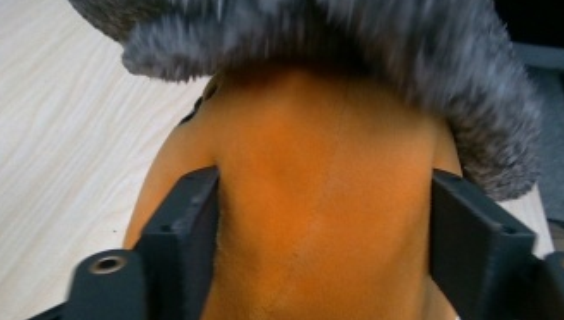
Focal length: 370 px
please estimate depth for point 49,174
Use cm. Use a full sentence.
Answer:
Point 49,174 has a depth from the camera of 25.7 centimetres.
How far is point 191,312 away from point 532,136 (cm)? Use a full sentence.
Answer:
As the crow flies, point 191,312 to point 532,136 is 9.5 centimetres.
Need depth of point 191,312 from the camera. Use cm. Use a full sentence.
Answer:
From where the picture was taken, point 191,312 is about 7.2 centimetres away.
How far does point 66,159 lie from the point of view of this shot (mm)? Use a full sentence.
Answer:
The distance between the lens and point 66,159 is 266 millimetres.
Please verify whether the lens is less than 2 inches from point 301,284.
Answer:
no
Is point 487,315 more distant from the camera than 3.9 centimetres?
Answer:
yes
